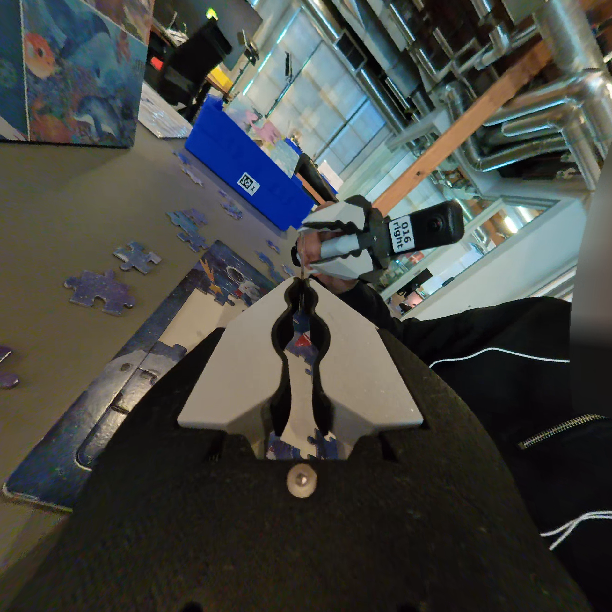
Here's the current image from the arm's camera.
If I'm looking through this camera, how far away is point (269, 195) in feet? Just the number.
Answer:
1.9
How far is point (484, 181) from me, looking through this camera in feet? Just the number.
Answer:
11.9
Which is closer to where the photo was taken from, point (602, 67) or point (71, 210)?
Answer:
point (71, 210)
point (588, 17) further from lens than point (422, 70)
(Y/N)
Answer:
N.
Tell me the distance between point (602, 67) and point (269, 195). Report lengths in feet. Just the number.
Answer:
9.7
So is point (379, 523) further from the camera than 0.07 feet, would you say? (Y/N)
Answer:
Y.
what's the real distance point (588, 17) to point (71, 210)
Report lengths in feet. Just the number.
Answer:
11.6
